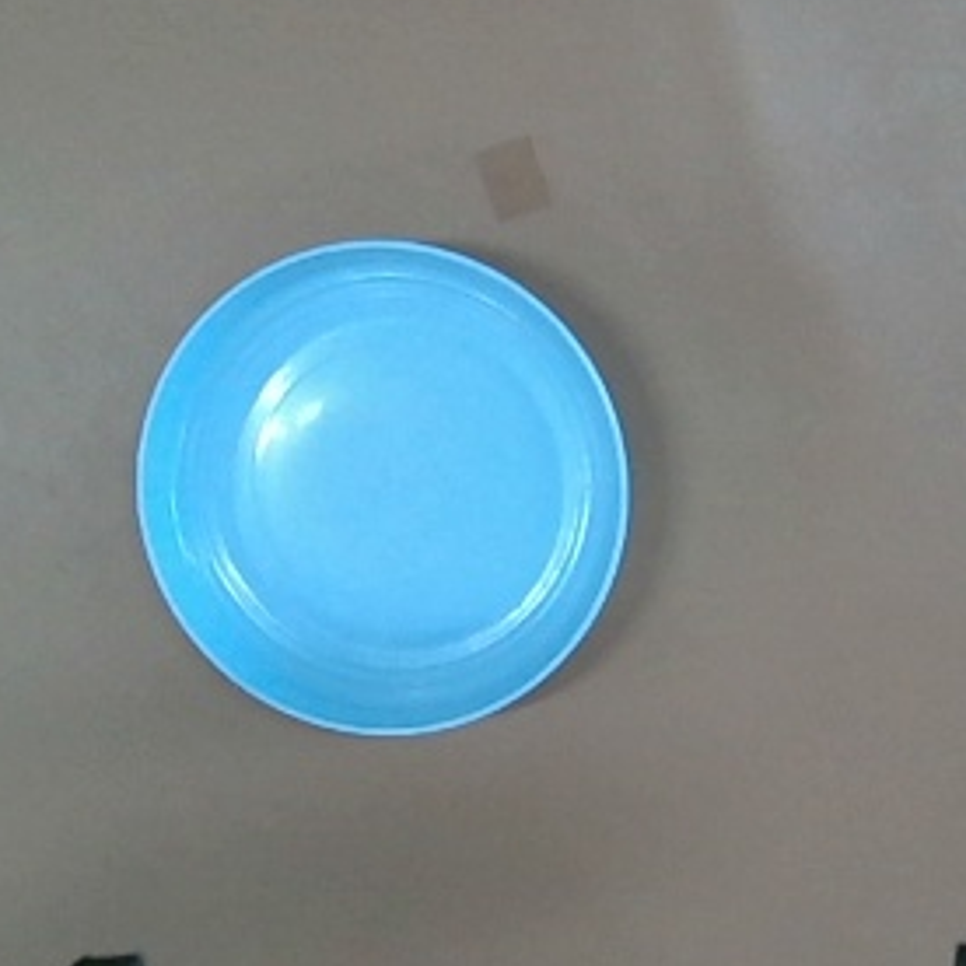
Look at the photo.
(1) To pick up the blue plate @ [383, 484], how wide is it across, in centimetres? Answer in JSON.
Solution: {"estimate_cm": 19.7}
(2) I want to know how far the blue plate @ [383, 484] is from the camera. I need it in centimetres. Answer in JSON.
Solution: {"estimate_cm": 55.8}
